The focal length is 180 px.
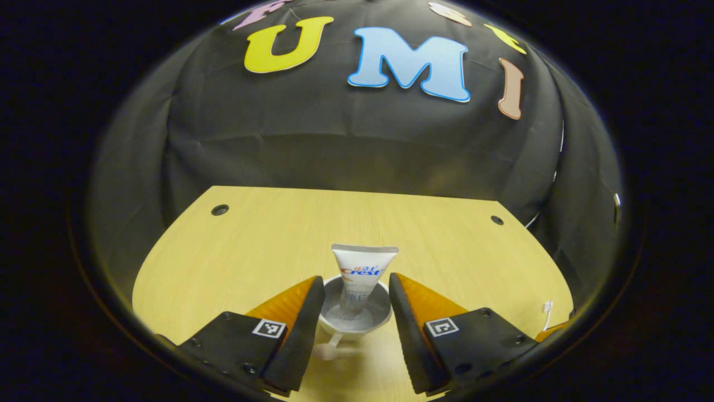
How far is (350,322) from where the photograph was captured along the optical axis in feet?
0.63

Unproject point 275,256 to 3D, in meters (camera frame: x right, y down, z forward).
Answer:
(-0.171, 0.127, 0.327)

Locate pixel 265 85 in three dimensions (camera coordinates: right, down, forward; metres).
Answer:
(-0.329, -0.479, 0.435)

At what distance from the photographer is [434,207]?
0.58m

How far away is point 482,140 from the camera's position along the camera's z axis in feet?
1.73

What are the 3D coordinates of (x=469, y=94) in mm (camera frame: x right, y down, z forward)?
(401, -438, 415)

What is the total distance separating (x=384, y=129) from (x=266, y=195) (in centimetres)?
47.2

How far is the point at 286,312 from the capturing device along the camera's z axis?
84 millimetres

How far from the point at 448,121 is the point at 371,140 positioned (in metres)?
0.29

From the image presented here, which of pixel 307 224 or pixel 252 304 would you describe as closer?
pixel 252 304

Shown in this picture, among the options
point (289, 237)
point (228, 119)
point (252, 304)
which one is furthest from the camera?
point (228, 119)

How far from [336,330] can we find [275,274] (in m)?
0.20

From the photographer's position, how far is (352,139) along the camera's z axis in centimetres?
56.7

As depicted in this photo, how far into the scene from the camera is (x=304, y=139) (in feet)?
1.85

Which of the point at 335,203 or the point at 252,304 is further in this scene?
the point at 335,203

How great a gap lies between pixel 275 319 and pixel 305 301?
1.15 inches

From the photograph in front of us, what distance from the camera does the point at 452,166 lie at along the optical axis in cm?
60.1

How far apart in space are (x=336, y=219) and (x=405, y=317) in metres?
0.40

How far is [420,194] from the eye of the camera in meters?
0.67

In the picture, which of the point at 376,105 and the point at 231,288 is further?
the point at 376,105

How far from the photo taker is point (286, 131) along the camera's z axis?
0.54 metres

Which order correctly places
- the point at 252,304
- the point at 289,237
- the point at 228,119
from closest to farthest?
1. the point at 252,304
2. the point at 289,237
3. the point at 228,119

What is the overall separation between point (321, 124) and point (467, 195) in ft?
2.22
